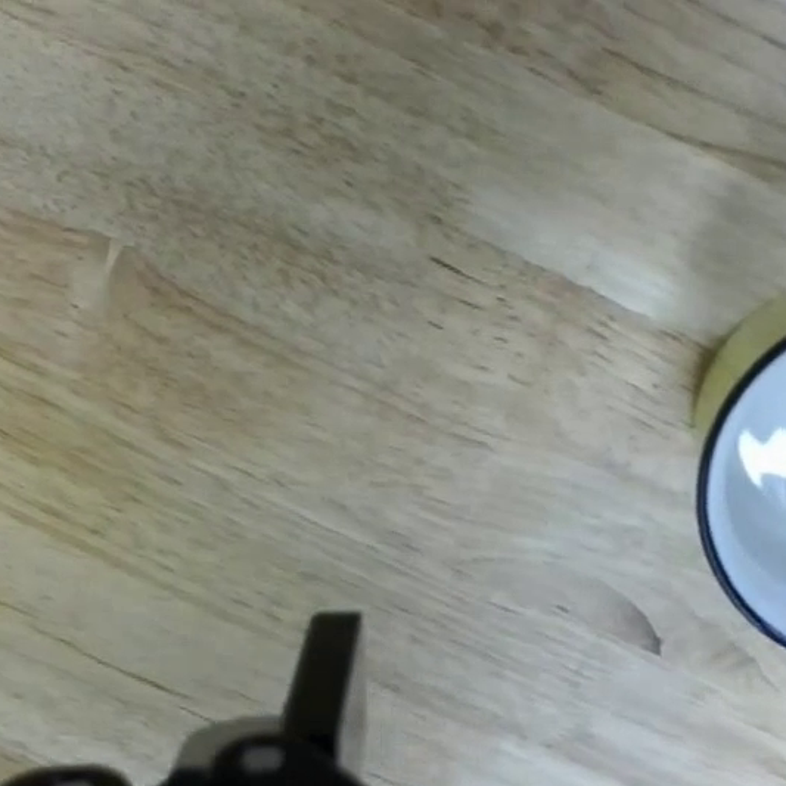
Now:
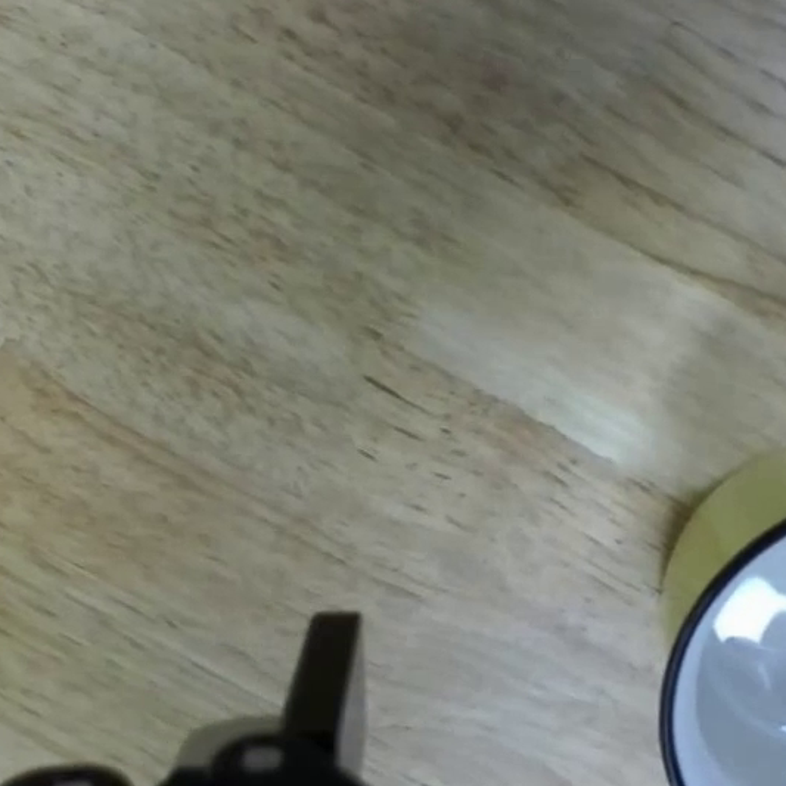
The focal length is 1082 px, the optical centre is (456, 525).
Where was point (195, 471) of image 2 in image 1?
[291, 350]
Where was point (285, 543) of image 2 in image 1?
[370, 406]
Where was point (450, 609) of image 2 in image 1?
[513, 453]
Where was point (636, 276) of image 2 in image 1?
[658, 153]
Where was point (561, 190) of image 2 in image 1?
[589, 82]
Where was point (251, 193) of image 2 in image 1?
[324, 105]
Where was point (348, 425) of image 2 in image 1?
[418, 300]
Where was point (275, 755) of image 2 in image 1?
on the gripper
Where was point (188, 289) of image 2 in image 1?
[275, 193]
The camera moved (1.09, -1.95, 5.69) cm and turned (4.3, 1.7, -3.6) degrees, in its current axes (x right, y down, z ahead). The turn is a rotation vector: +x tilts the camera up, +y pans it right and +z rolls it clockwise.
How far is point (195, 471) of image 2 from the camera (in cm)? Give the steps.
Same point in image 1: (291, 350)
Lens distortion: small
Corrected for the turn = (291, 350) rotated by (-4.3, -1.7, 3.6) degrees = (268, 421)
Parallax in x = 268 − 195 = 73 px
Pixels from centre = 268 − 456 = -188 px
Depth = (focal length × move right − pixels from centre × move ahead) ÷ parallax = (1082 × 1.09 − (-188) × 5.69) ÷ 73 = (1179.38 − (-1069.72)) ÷ 73 = 2249.1 ÷ 73 = 30.8 cm
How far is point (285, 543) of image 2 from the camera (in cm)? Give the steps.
Same point in image 1: (370, 406)
Lens distortion: small
Corrected for the turn = (370, 406) rotated by (-4.3, -1.7, 3.6) degrees = (343, 481)
Parallax in y = 481 − 543 = -62 px
Pixels from centre = 481 − 525 = -44 px
Depth = (focal length × move down − pixels from centre × move ahead) ÷ parallax = (1082 × (-1.95) − (-44) × 5.69) ÷ (-62) = (-2109.9 − (-250.36)) ÷ (-62) = -1859.54 ÷ (-62) = 30.0 cm
